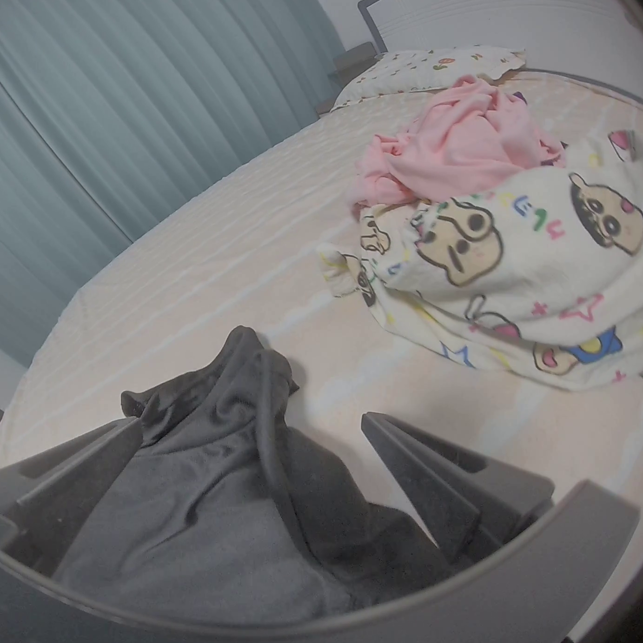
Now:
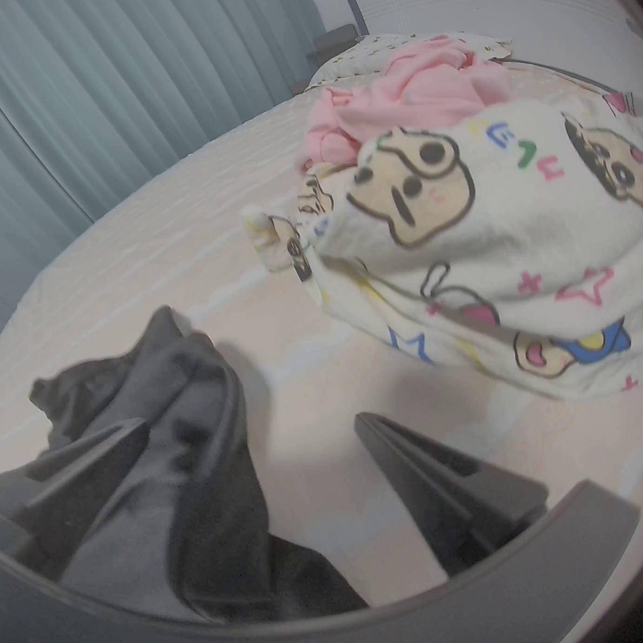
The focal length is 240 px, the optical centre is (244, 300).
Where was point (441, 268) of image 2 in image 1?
[479, 298]
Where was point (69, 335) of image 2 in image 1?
[131, 351]
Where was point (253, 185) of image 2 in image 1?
[302, 214]
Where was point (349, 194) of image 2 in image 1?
[418, 249]
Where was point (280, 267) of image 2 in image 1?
[344, 293]
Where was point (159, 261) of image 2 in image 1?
[221, 284]
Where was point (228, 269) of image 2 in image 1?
[296, 294]
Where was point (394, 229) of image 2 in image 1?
[449, 274]
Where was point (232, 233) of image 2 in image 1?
[292, 261]
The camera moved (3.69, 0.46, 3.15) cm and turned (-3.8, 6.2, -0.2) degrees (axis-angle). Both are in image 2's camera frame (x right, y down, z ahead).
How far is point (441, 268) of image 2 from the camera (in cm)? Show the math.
In image 1: (479, 298)
Lens distortion: too large to triangulate
Depth ≈ 7.1 cm
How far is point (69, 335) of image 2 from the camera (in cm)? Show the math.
In image 1: (131, 351)
Lens distortion: too large to triangulate
Depth ≈ 27.1 cm
